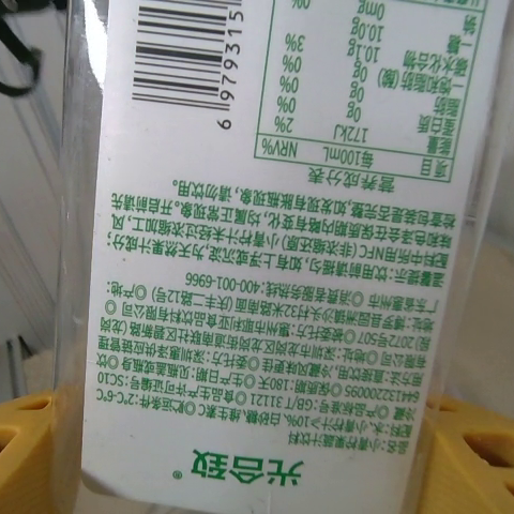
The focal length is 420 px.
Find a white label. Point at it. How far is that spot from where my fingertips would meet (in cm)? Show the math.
Where the fingertips would meet: at (237, 406), depth ≈ 9.4 cm
White label: at (292, 141), depth ≈ 5.9 cm
Ahead = object depth - fingertip depth = 5.9 - 9.4 = -3.5 cm
Right of the fingertips ≈ 0.8 cm
Down from the fingertips ≈ -5.0 cm
Total distance = √(ahead² + right² + down²) = √((-3.5)² + 0.8² + (-5.0)²) = 6.2 cm
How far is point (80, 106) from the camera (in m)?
0.06
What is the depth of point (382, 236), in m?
0.06
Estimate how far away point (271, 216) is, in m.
0.06
